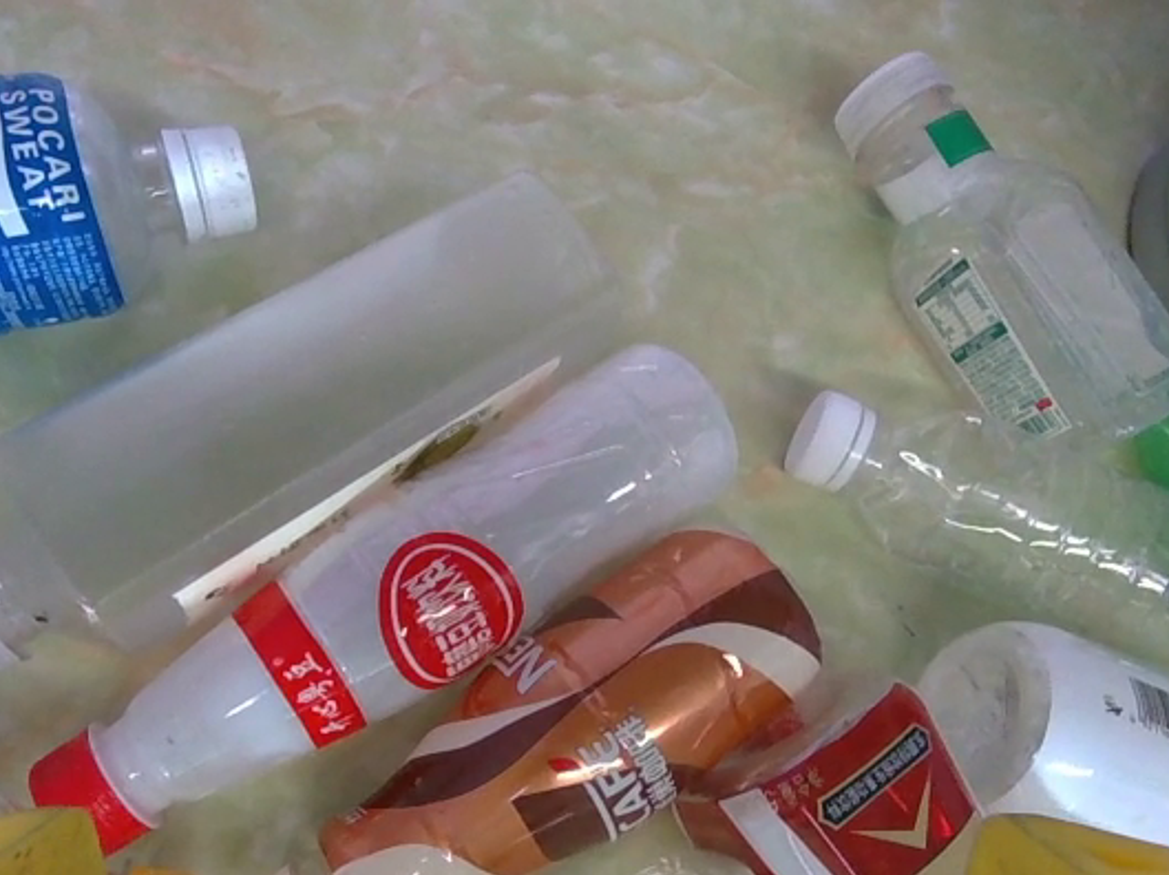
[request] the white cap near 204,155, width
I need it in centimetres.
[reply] 2.0 centimetres.
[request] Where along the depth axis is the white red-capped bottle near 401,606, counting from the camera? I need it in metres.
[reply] 0.214 metres.
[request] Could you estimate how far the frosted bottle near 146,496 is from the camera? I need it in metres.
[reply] 0.205 metres.
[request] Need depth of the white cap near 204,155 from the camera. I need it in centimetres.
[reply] 24.0 centimetres.
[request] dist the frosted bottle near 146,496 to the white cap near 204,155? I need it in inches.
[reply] 4.0 inches.
